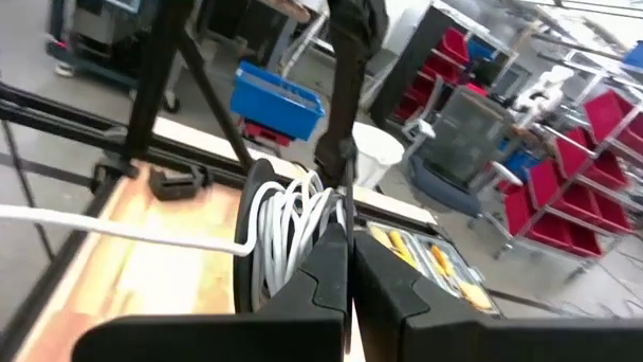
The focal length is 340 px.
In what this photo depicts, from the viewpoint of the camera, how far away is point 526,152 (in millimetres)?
3287

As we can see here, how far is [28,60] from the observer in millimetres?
2032

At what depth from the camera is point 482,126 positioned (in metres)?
2.454

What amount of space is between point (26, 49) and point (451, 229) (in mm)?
3379

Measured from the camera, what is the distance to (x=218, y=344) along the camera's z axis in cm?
3.3

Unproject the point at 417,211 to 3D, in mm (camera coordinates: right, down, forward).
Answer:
(262, 83, 942)

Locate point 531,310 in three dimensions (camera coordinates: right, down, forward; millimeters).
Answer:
(1539, 950, 2500)

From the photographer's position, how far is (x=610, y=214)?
120.99 inches

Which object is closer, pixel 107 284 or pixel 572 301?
pixel 107 284

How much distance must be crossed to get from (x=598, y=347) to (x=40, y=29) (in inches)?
131.35

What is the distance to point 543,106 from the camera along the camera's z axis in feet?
10.116

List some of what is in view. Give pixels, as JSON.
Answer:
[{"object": "cord", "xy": [289, 230]}]

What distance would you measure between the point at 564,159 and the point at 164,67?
10.317ft

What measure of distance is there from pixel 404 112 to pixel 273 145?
2.979 meters

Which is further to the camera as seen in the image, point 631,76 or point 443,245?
point 631,76

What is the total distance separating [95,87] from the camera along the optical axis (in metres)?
2.141

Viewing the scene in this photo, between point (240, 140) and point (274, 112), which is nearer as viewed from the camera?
point (240, 140)

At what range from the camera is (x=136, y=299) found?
0.379 metres
